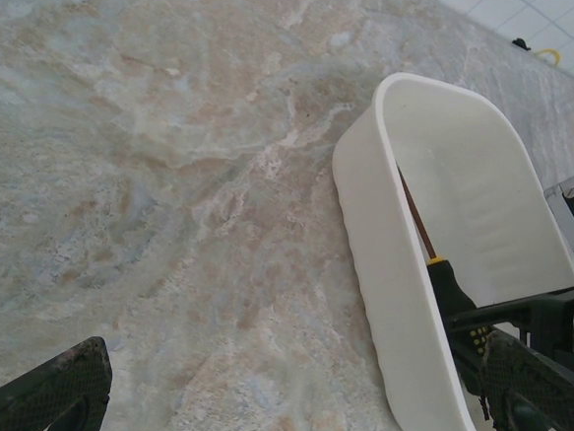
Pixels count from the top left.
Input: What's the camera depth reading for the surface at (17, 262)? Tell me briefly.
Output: It's 166 mm away.
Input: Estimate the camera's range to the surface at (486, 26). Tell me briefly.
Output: That's 583 mm.
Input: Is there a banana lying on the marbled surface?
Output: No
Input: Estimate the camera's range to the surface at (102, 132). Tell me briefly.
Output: It's 206 mm away.
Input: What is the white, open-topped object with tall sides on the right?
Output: A plastic bin or container
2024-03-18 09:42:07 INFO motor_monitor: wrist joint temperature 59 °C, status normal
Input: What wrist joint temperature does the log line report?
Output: The log reports a wrist joint temperature of 59 °C.
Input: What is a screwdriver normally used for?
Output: Turning screws
